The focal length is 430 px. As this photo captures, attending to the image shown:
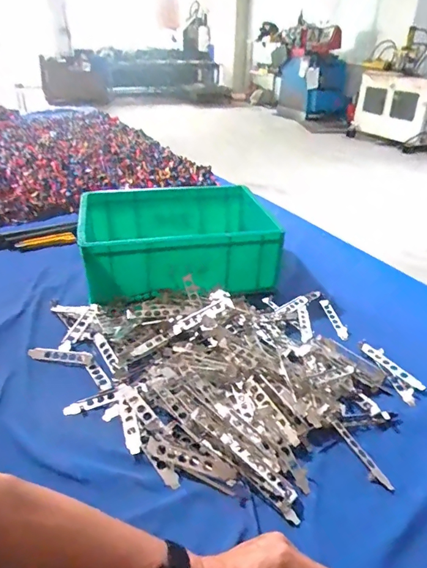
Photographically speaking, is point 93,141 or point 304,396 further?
point 93,141

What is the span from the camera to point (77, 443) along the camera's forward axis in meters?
0.573

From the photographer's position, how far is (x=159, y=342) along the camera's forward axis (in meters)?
0.741

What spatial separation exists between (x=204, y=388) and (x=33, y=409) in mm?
250

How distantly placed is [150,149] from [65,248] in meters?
1.024

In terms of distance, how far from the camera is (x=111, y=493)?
513mm

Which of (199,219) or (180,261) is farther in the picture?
(199,219)

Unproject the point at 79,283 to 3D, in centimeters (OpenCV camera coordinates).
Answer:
(-28.4, -0.2, 91.2)

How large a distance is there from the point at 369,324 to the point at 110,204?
27.52 inches

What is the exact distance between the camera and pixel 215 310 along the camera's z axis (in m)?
0.756

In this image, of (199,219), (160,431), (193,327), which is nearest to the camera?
(160,431)

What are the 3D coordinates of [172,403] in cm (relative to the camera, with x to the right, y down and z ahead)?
(-5.8, 17.1, 61.5)

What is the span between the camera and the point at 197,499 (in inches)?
20.11

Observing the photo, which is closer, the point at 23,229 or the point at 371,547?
the point at 371,547

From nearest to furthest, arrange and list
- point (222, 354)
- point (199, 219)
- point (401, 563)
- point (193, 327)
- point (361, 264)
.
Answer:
1. point (401, 563)
2. point (222, 354)
3. point (193, 327)
4. point (361, 264)
5. point (199, 219)

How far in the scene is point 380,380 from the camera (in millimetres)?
693

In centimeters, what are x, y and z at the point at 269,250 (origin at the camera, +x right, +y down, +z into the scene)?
(11.8, -7.2, 90.7)

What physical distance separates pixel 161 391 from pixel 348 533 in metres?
0.296

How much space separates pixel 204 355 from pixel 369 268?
52.0 cm

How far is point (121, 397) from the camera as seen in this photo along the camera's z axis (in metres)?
0.627

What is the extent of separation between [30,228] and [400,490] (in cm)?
106.2

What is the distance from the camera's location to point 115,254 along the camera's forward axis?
0.811m

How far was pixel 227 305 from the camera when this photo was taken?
779 millimetres
